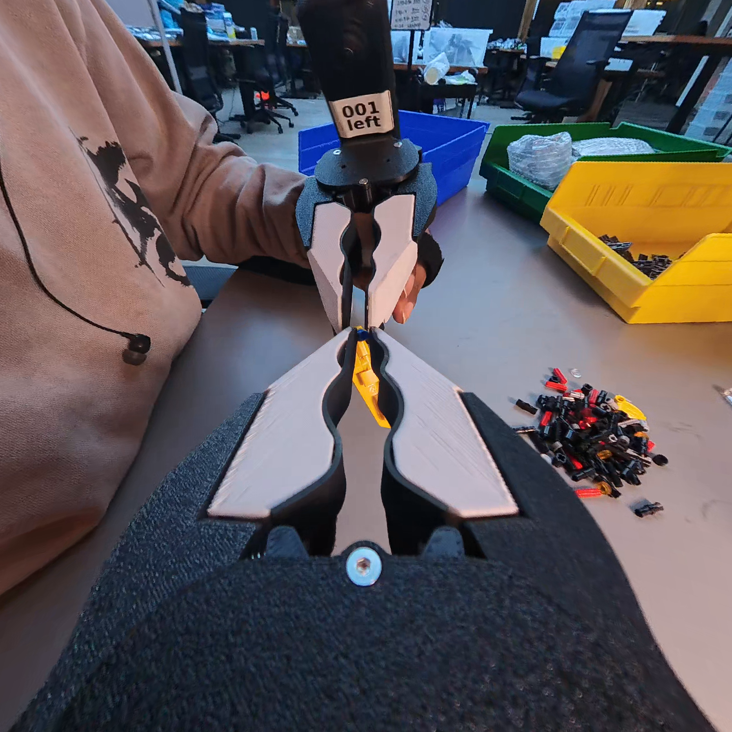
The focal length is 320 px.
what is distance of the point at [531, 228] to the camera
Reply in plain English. Approximately 49.6 centimetres.
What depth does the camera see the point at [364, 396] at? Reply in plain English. 16.3 centimetres or so.
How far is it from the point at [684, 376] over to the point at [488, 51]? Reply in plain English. Approximately 664.7 centimetres.
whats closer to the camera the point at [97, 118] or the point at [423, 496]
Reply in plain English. I'd say the point at [423, 496].
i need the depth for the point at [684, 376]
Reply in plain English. Approximately 28.0 centimetres.
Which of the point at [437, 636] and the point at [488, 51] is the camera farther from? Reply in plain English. That's the point at [488, 51].
